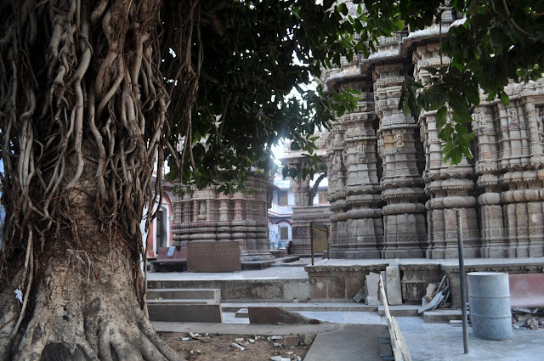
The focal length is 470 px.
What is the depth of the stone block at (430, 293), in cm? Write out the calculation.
Edge pixels: (433, 282), (428, 302)
Physical size ~ 31.1 cm
Size in pixels = sqrt((433 - 428)**2 + (302 - 282)**2) = 21 px
Distance = focal length * physical size / size in pixels = 470 * 31.1 / 21 = 696.0 cm
